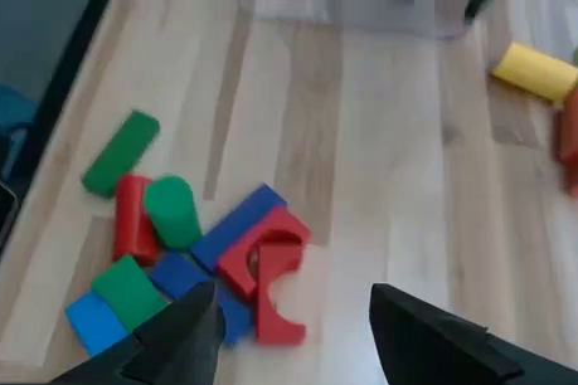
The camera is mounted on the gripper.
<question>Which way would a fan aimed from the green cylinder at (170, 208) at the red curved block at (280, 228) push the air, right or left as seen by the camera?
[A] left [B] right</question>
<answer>[B]</answer>
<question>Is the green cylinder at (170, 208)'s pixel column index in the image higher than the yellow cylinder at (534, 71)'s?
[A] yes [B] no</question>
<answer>[B]</answer>
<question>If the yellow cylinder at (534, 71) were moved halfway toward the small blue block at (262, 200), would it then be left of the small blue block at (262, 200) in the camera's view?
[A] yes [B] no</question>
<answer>[B]</answer>
